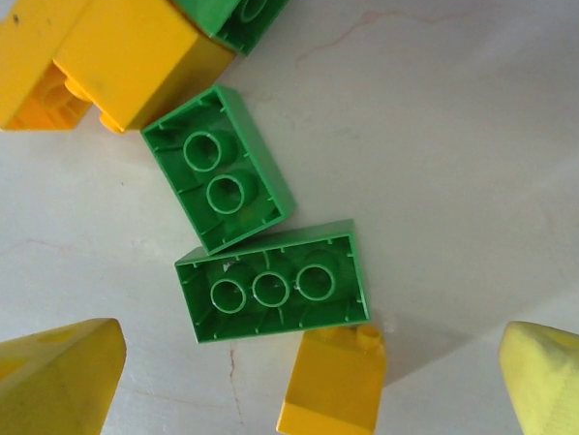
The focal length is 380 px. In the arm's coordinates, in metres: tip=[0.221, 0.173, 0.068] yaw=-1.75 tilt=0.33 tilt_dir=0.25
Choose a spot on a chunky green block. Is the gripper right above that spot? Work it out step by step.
Chunky green block: at (208, 148)
Spot straight below the gripper: (326, 284)
Error right in the picture ≈ -0.042 m
Error up in the picture ≈ 0.045 m
Picture right, in the arm's axes = (cos(yaw), sin(yaw)) = (cos(-1.75), sin(-1.75)) = (-0.178, -0.984)
Picture up, in the arm's axes = (-sin(yaw), cos(yaw)) = (0.984, -0.178)
Move = error right × picture right + error up × picture up = -0.042 × (-0.178, -0.984) + 0.045 × (0.984, -0.178) = (0.052, 0.033) m
Goal = tip + move = (0.221, 0.173) + (0.052, 0.033) = (0.273, 0.206) m
Distance to move = √(0.052² + 0.033²) = 0.062 m
Lined up (within 0.02 m)? 0.062 ≥ 0.02, so no
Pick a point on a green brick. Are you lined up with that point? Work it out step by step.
Green brick: at (234, 6)
Spot straight below the gripper: (326, 284)
Error right in the picture ≈ -0.025 m
Error up in the picture ≈ 0.085 m
Picture right, in the arm's axes = (cos(yaw), sin(yaw)) = (cos(-1.75), sin(-1.75)) = (-0.178, -0.984)
Picture up, in the arm's axes = (-sin(yaw), cos(yaw)) = (0.984, -0.178)
Move = error right × picture right + error up × picture up = -0.025 × (-0.178, -0.984) + 0.085 × (0.984, -0.178) = (0.088, 0.009) m
Goal = tip + move = (0.221, 0.173) + (0.088, 0.009) = (0.309, 0.182) m
Distance to move = √(0.088² + 0.009²) = 0.088 m
Lined up (within 0.02 m)? 0.088 ≥ 0.02, so no
